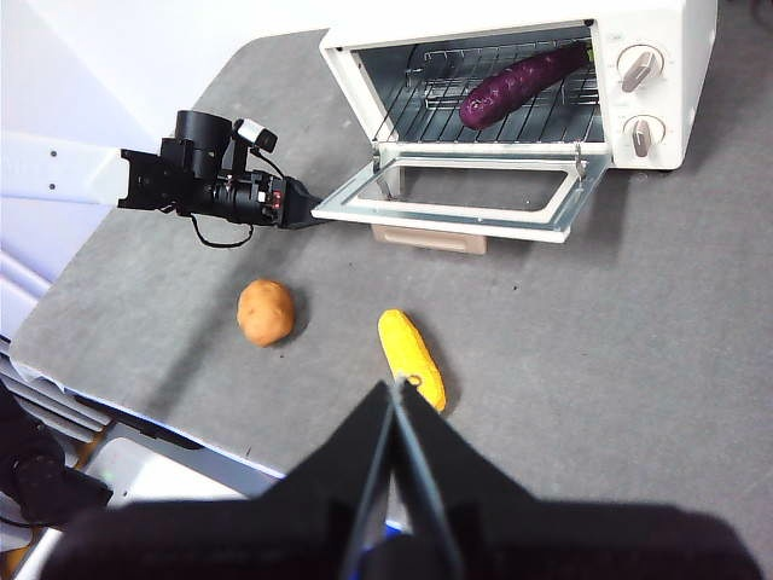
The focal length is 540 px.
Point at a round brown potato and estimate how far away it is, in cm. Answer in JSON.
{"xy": [263, 312], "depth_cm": 61.6}
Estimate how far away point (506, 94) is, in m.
0.571
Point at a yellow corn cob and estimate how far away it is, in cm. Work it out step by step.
Pixel: (411, 355)
Edges: (391, 373), (431, 352)
Apparent size = sqrt((431 - 391)^2 + (373 - 352)^2) = 45 px
Actual size: about 4.4 cm
Distance = focal length * actual size / apparent size = 540 * 4.4 / 45 = 52.8 cm
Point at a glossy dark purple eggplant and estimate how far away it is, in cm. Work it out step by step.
Pixel: (522, 82)
Edges: (513, 65), (532, 97)
Apparent size = sqrt((532 - 513)^2 + (97 - 65)^2) = 37 px
Actual size: about 3.9 cm
Distance = focal length * actual size / apparent size = 540 * 3.9 / 37 = 56.9 cm
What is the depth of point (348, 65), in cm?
60.4
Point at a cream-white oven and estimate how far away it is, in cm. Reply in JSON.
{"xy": [670, 36], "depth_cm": 43.3}
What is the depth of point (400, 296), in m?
0.620
